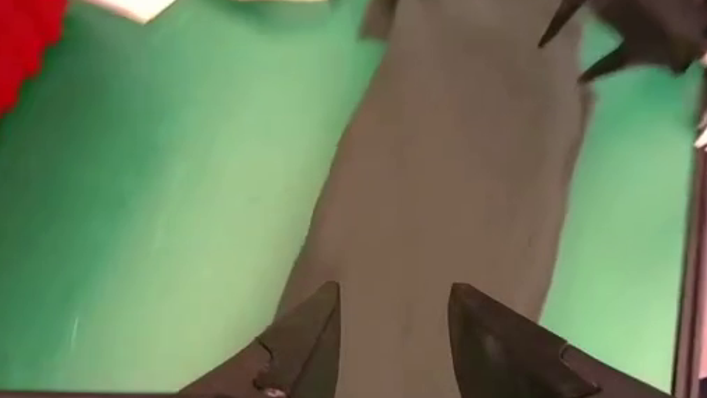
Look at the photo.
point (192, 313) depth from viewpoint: 304 mm.
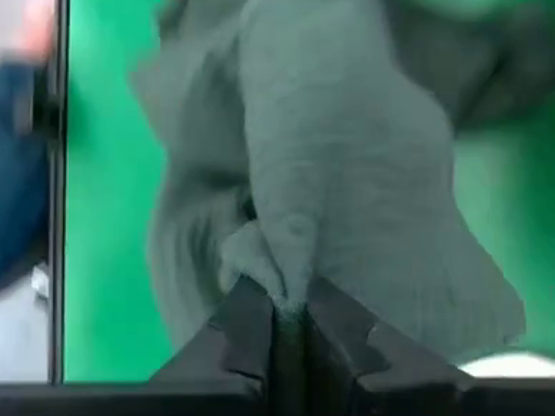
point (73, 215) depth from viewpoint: 527 mm.
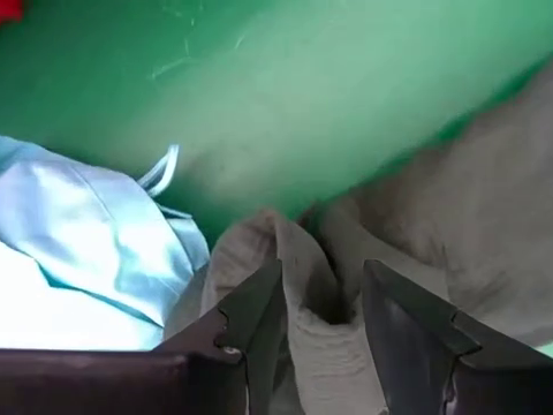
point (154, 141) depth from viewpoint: 282 mm.
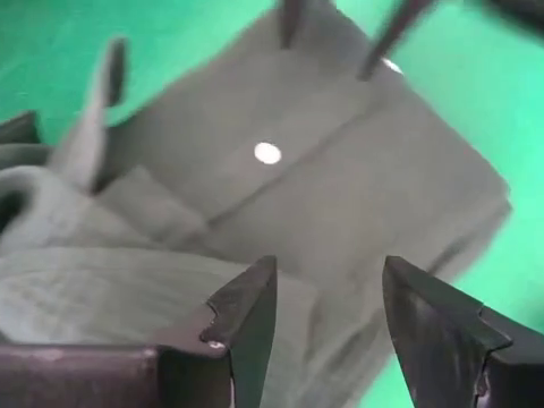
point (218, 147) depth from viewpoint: 234 mm.
